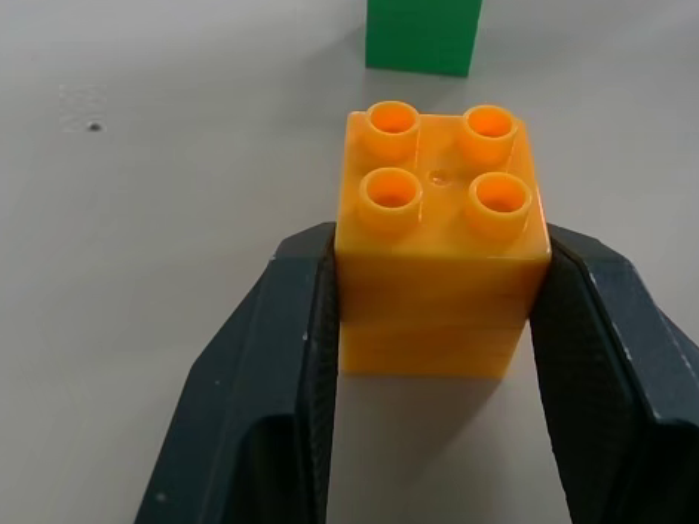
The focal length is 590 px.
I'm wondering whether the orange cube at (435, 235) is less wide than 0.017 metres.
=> nope
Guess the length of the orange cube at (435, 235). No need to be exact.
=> 4 centimetres end to end.
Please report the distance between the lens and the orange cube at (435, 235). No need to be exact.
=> 9 centimetres, roughly.
